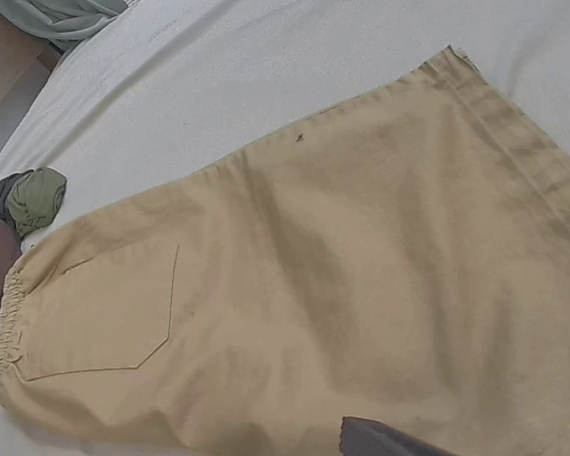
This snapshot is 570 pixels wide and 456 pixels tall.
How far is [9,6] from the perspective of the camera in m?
0.92

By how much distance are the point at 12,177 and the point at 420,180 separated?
2.044 ft

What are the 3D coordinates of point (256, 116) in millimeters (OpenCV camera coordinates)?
(-25, -108, 364)

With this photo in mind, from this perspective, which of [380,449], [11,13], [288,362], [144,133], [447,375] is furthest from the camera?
[11,13]

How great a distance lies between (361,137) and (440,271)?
0.345 ft

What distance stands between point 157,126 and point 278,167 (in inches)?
9.71

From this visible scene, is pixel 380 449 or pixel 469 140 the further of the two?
pixel 469 140

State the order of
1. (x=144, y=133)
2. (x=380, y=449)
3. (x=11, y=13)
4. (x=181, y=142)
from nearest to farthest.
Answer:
(x=380, y=449) → (x=181, y=142) → (x=144, y=133) → (x=11, y=13)

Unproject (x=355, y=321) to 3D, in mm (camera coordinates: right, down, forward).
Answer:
(41, 51, 213)

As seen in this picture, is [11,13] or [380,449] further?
[11,13]

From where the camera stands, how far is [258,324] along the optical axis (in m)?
0.24

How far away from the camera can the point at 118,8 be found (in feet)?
3.68

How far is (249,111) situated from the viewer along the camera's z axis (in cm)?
37.4

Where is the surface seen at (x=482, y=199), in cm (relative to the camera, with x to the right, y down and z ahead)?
(11.6, -1.6, 22.0)

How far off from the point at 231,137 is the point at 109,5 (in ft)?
3.73

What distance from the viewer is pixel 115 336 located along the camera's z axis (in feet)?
0.79

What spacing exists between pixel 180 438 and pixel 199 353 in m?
0.05

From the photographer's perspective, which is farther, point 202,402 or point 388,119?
point 388,119

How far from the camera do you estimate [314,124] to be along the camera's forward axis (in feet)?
0.95

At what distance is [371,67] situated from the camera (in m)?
0.33

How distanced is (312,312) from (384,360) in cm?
5.2

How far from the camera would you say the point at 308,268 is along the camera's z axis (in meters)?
0.24

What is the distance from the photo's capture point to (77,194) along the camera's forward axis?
1.518 feet
